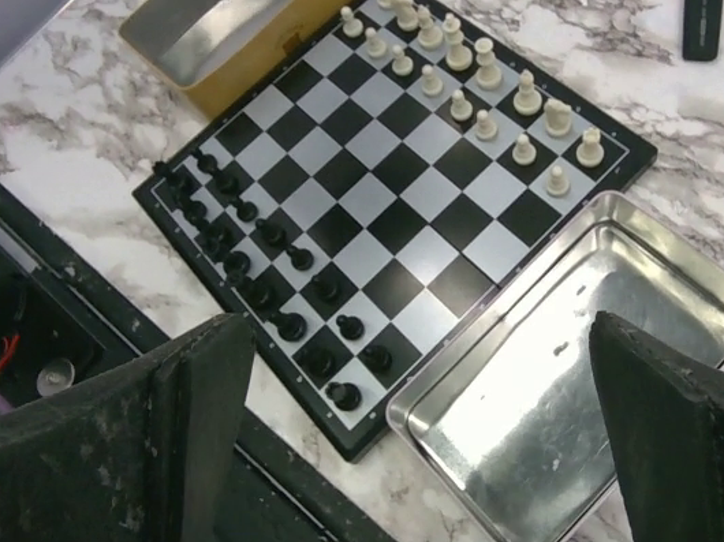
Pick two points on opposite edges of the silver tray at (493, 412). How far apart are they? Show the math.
Physical size: about 21.0 cm
Edges: (454, 494), (696, 251)
Size in pixels = sqrt((696 - 454)^2 + (494 - 251)^2) = 343 px
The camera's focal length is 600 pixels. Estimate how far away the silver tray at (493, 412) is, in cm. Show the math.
Distance = focal length * physical size / size in pixels = 600 * 21.0 / 343 = 36.7 cm
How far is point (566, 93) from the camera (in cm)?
42.2
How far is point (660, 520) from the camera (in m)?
0.10
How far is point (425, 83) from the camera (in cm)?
43.6
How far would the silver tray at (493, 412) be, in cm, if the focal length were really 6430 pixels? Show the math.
Distance = focal length * physical size / size in pixels = 6430 * 21.0 / 343 = 393.7 cm
